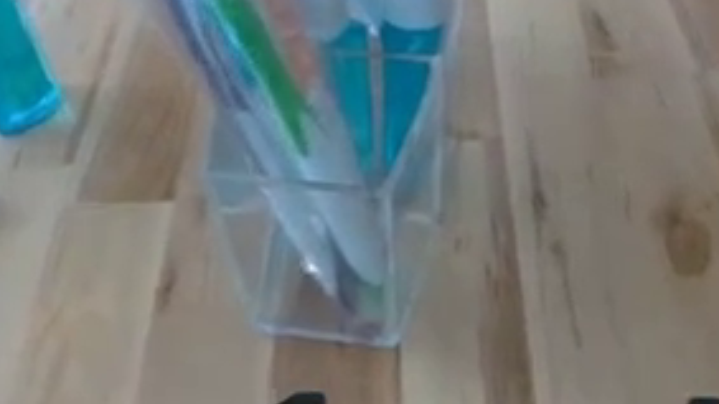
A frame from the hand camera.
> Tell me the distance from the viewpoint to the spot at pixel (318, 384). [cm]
27 centimeters or so.
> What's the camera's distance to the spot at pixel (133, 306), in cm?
Close to 30 centimeters.
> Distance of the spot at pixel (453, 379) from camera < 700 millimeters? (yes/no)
yes
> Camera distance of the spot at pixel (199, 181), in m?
Roughly 0.34 meters from the viewpoint.
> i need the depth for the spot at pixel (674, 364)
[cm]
The camera is 27 centimeters from the spot at pixel (674, 364).
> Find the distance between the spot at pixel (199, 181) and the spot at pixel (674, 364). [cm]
~20 centimeters
